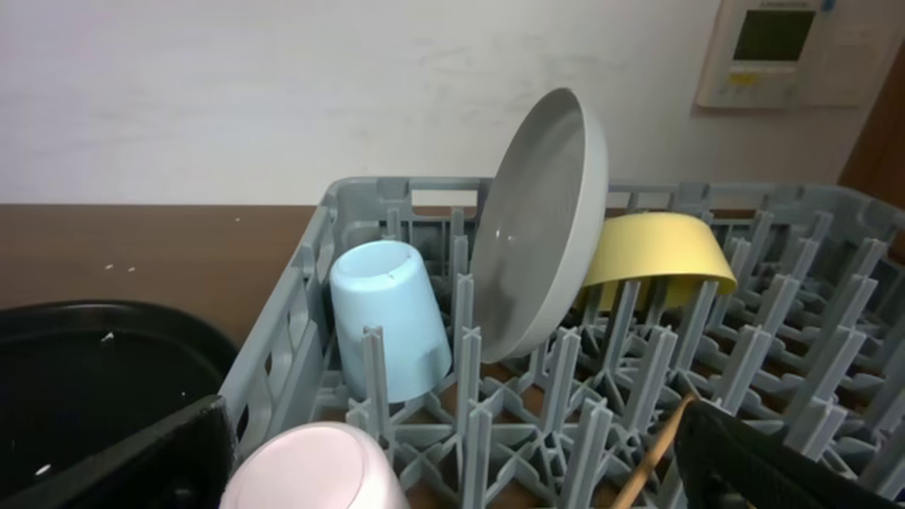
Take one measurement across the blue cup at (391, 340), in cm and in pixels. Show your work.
True size ≈ 10.2 cm
Edge pixels: (367, 243), (406, 398)
Size in the image = sqrt((406 - 367)^2 + (398 - 243)^2) = 160 px
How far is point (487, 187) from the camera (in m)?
0.42
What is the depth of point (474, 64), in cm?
54.7
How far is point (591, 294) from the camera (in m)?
0.38
